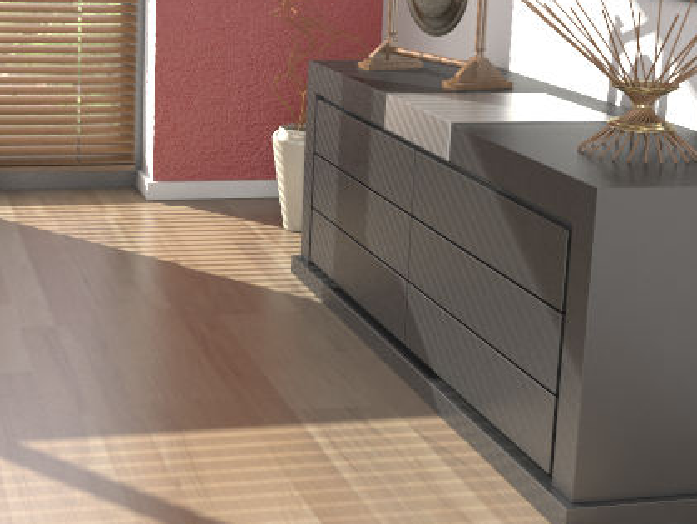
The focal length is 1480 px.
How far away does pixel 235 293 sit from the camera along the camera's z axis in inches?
155

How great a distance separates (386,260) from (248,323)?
0.43 metres

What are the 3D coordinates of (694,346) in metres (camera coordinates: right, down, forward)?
(0.59, 0.14, 2.59)

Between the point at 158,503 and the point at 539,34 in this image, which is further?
the point at 539,34

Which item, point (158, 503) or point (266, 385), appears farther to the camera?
point (266, 385)

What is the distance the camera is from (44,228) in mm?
4534

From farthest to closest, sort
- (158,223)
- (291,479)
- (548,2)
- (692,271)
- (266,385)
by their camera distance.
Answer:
(158,223) > (548,2) > (266,385) > (291,479) > (692,271)

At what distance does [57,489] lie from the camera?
8.69 feet

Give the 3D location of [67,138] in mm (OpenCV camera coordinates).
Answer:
(-975, -426, 5057)

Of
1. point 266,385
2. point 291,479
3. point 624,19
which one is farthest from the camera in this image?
point 624,19

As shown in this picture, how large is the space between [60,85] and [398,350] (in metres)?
2.13

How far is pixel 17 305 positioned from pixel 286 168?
1.14m

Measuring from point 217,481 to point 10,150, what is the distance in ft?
8.46

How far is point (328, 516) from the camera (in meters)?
2.61

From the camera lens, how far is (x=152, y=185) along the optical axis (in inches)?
196

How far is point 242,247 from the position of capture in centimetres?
443

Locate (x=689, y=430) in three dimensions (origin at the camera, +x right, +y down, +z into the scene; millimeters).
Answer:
(592, 291, 2632)

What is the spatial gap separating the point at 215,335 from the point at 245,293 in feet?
1.25

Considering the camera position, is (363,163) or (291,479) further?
(363,163)

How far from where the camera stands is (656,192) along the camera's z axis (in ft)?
8.18

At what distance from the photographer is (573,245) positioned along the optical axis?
255cm

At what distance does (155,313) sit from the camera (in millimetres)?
3724

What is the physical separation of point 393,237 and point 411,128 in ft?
0.92
